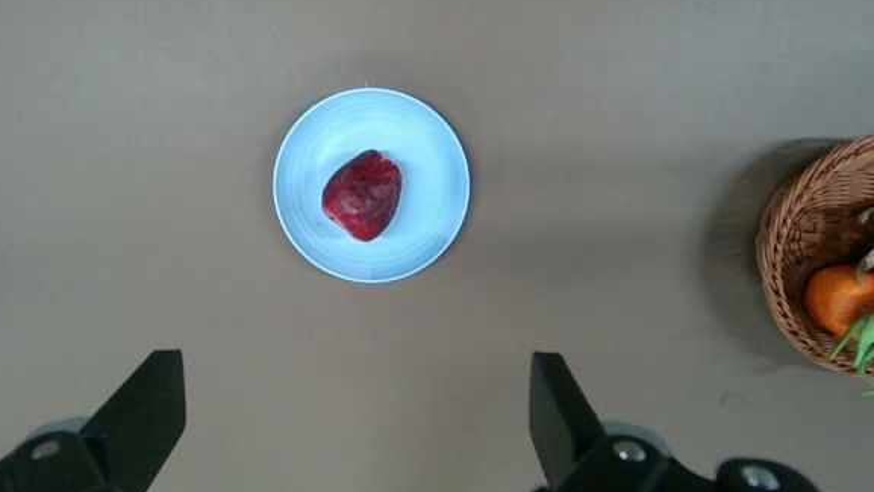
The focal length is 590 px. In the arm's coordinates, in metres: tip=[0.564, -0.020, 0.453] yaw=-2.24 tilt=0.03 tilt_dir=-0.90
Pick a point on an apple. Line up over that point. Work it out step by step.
Apple: pixel (364, 194)
Spot straight below the gripper: (380, 209)
Error right in the image ≈ -0.015 m
Error up in the image ≈ 0.015 m
Image right, in the arm's axes = (cos(yaw), sin(yaw)) = (cos(-2.24), sin(-2.24)) = (-0.620, -0.784)
Image up, in the arm's axes = (-sin(yaw), cos(yaw)) = (0.784, -0.620)
Move = error right × image right + error up × image up = -0.015 × (-0.620, -0.784) + 0.015 × (0.784, -0.620) = (0.021, 0.002) m
New position = tip + move = (0.564, -0.020) + (0.021, 0.002) = (0.585, -0.018) m
Length of the move = √(0.021² + 0.002²) = 0.021 m
Lined up already (within 0.02 m)? 0.021 ≥ 0.02, so no
